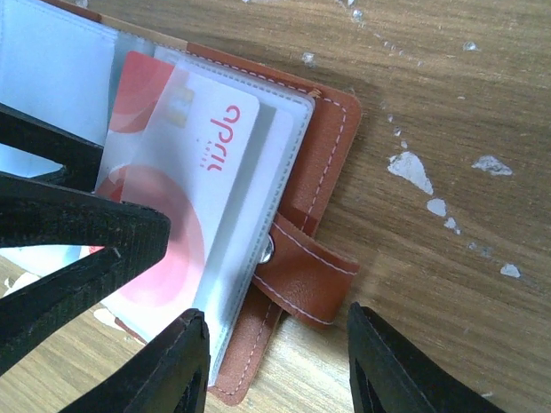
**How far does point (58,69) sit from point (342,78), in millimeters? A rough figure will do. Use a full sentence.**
Going straight from point (342,78) to point (58,69) covers 99 mm.

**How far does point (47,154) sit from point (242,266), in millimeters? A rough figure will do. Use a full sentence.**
Going straight from point (242,266) to point (47,154) covers 73 mm.

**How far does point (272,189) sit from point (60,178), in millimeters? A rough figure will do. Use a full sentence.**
Going straight from point (60,178) to point (272,189) covers 76 mm.

